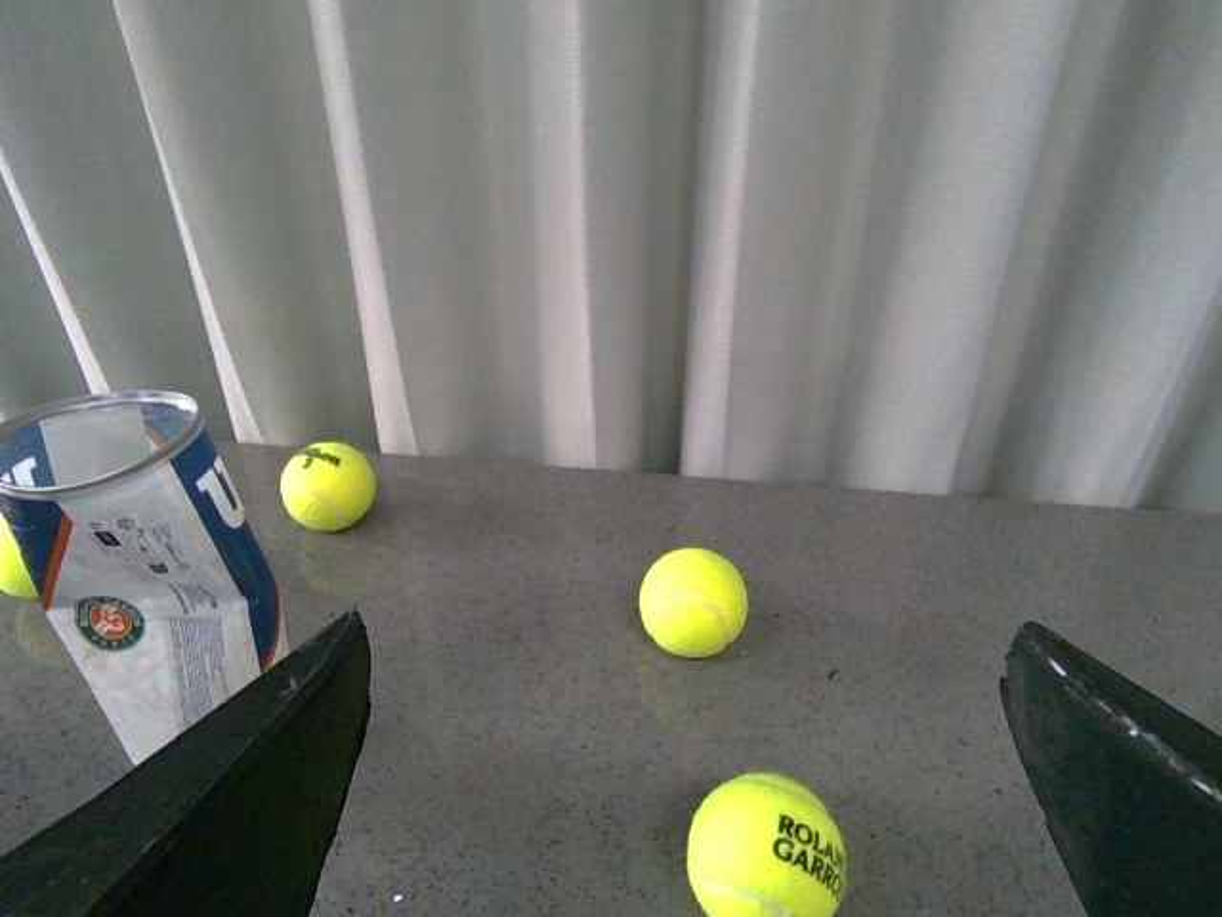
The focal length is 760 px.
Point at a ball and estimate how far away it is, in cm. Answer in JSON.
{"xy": [764, 845], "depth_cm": 30.3}
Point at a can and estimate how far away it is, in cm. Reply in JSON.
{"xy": [144, 562], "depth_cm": 27.3}
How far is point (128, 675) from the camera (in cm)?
29.6
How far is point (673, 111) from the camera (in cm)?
55.3
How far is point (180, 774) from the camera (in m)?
0.069
